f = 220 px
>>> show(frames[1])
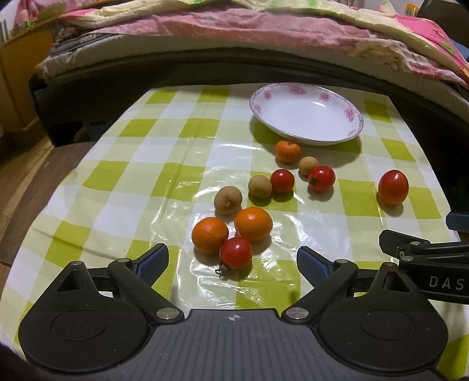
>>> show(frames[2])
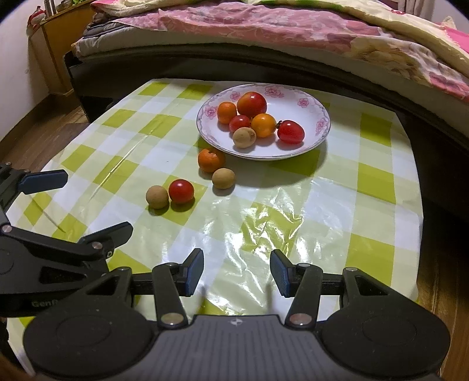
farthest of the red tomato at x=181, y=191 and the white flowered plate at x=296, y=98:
The white flowered plate
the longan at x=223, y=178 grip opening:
3 cm
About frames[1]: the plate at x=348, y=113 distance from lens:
32 cm
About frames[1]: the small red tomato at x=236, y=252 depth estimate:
17 cm
